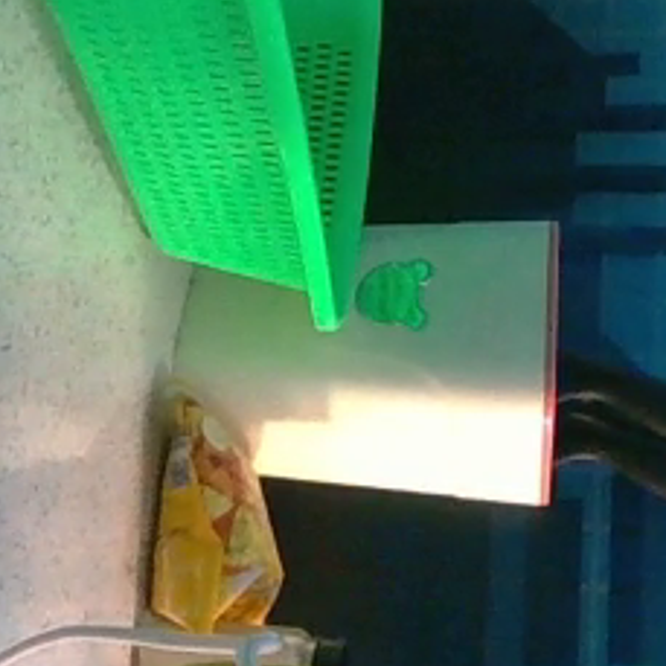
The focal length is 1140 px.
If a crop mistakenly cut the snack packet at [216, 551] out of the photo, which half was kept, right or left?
right
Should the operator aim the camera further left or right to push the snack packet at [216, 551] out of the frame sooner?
right
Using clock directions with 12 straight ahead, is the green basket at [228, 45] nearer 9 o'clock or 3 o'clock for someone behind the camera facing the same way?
9 o'clock
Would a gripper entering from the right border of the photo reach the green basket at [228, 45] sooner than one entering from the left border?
no
